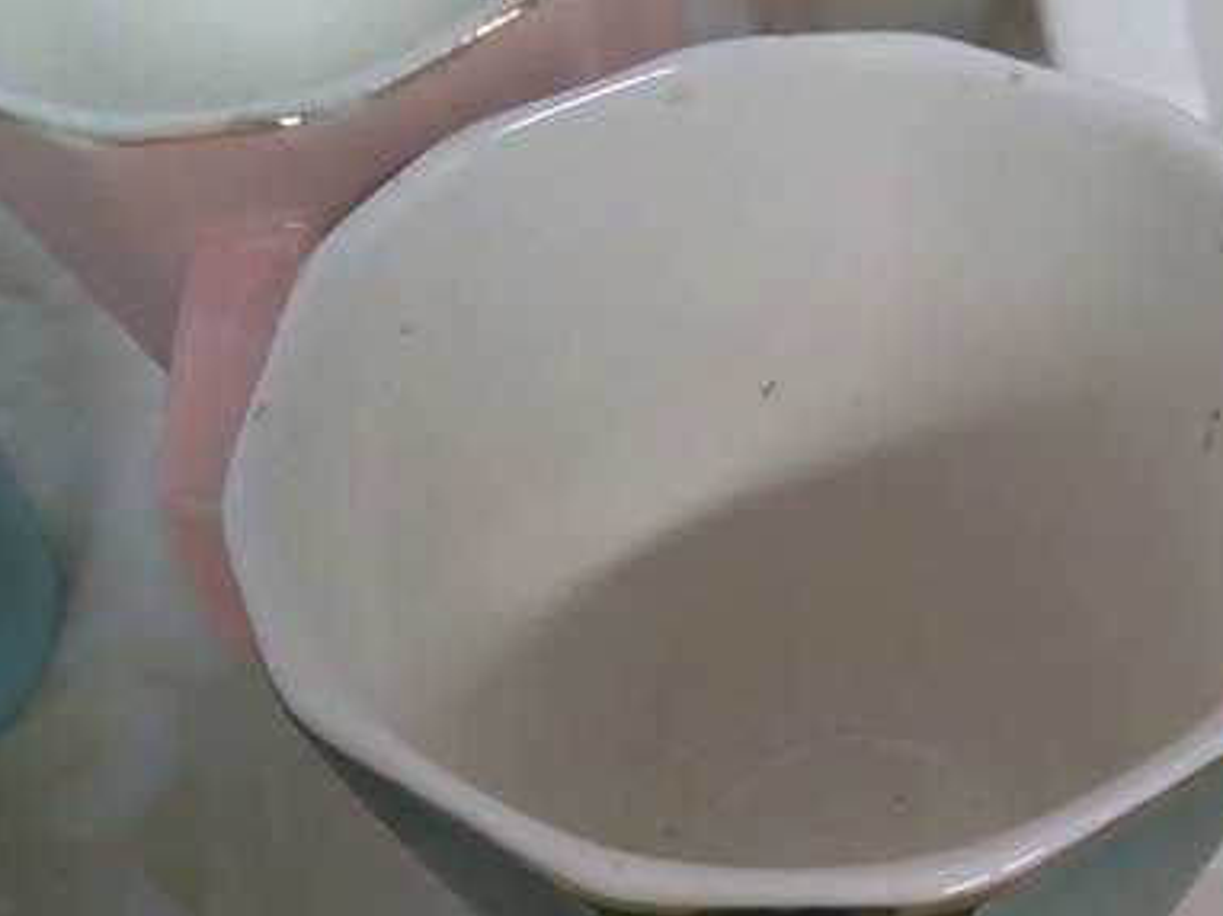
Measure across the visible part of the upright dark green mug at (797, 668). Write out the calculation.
True span ≈ 7.9 cm
Edge pixels: (269, 359), (1181, 893)
Span in pixels = √((1181 - 269)² + (893 - 359)²) = 1057 px
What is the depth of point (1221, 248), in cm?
10.1
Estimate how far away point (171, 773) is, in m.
0.20
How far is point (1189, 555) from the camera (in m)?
0.11
